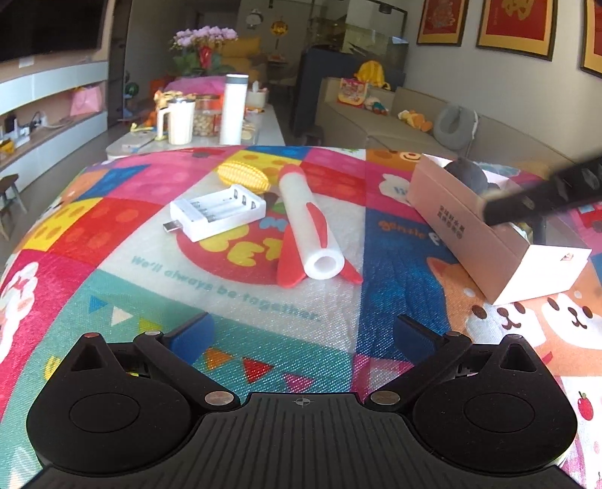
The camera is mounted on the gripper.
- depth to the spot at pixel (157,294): 16.3 cm
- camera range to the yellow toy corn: 27.4 cm
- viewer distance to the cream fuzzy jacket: Not in this picture
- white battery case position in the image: (218,211)
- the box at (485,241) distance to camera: 21.6 cm
